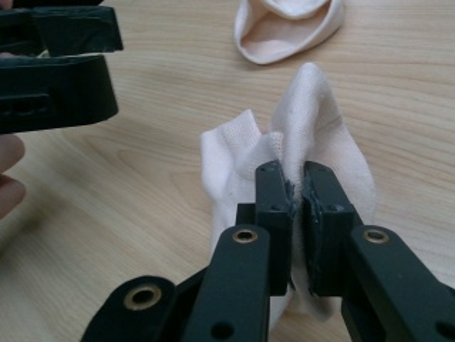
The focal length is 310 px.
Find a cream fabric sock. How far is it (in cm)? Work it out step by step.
Location: (280, 26)
Endpoints: (235, 32), (334, 32)
Size in pixels = 334 - 235 = 99 px
Actual size ≈ 7.4 cm
Depth = focal length · actual size / size in pixels = 310 · 7.4 / 99 = 23.2 cm
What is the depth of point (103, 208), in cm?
19.8
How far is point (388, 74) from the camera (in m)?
0.19
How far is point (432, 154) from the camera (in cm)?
15.0
